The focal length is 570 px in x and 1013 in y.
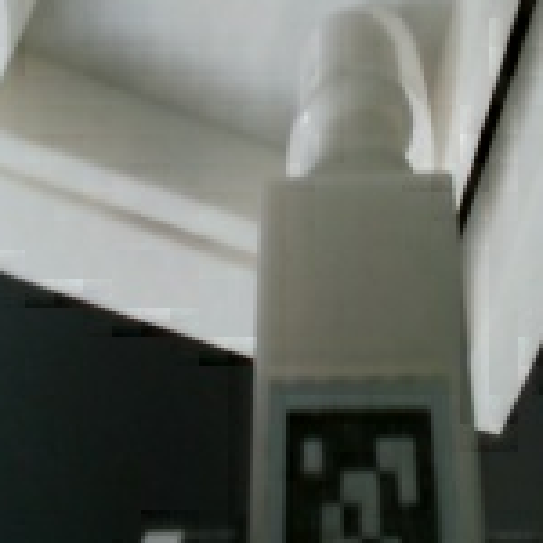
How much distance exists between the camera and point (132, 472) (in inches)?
9.81

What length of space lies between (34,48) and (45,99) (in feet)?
0.044

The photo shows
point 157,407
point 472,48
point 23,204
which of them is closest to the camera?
point 472,48

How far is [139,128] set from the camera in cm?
17.4

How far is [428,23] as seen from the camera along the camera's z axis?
170 millimetres

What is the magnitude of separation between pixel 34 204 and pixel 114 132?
0.025m

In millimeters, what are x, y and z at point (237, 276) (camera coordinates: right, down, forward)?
(-10, 1, 174)

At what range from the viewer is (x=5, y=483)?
0.837 ft

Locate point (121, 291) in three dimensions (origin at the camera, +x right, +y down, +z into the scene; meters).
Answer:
(-0.045, 0.003, 0.178)

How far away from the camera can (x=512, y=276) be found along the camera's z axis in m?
0.168

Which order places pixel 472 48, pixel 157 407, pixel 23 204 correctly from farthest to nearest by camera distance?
pixel 157 407 > pixel 23 204 > pixel 472 48

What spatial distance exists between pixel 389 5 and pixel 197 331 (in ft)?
0.267

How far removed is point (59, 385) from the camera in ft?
0.764

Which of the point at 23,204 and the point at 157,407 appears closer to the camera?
the point at 23,204

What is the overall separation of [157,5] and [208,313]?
0.054m

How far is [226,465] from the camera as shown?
24.5cm

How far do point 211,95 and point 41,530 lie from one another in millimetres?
152

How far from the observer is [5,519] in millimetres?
264

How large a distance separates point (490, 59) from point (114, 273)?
11.3cm

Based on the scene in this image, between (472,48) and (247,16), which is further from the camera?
(247,16)

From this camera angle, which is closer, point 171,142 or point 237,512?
point 171,142

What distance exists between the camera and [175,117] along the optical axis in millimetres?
180

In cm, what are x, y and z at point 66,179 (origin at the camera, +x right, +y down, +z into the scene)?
(-5.8, -1.5, 16.8)
